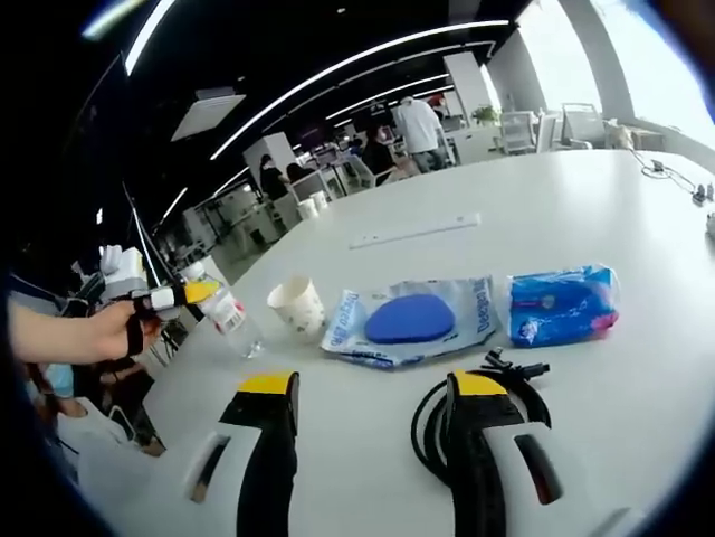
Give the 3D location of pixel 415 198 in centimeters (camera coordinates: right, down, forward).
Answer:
(14.1, -22.6, 69.9)

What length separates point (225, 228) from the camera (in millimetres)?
4675

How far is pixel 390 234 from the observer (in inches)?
20.91

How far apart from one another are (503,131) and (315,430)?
128.44 inches

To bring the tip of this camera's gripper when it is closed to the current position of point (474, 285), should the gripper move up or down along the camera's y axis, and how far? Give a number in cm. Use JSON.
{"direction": "up", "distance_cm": 3.8}

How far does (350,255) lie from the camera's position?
520mm

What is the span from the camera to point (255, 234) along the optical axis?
4.43 m

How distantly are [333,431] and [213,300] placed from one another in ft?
0.79

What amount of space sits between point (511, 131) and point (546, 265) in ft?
9.82

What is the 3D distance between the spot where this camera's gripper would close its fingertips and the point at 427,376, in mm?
107

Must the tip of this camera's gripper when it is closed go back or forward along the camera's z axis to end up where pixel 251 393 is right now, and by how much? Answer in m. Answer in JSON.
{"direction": "back", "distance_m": 0.054}

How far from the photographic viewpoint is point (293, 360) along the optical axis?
0.30 metres

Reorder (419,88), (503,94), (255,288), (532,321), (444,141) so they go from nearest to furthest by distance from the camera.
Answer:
(532,321) → (255,288) → (444,141) → (503,94) → (419,88)

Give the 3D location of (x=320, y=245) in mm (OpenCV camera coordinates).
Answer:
(-141, -75, 663)

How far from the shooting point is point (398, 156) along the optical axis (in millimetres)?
2685

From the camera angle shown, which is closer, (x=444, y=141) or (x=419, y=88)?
(x=444, y=141)

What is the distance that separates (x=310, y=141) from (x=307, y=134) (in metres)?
0.11

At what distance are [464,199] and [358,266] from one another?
327 mm

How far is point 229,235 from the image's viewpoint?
473.1cm

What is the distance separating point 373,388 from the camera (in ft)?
0.73

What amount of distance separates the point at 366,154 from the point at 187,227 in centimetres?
426.0

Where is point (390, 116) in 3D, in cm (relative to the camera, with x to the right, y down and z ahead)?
(29.0, -213.6, 274.7)

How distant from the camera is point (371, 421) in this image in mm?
191

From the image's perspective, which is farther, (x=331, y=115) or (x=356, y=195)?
(x=331, y=115)

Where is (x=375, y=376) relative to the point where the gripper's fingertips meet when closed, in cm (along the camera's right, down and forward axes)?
(-0.4, 5.7, 10.9)

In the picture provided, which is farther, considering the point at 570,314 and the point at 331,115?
the point at 331,115

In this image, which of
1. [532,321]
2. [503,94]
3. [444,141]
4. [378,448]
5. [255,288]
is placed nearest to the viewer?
[378,448]
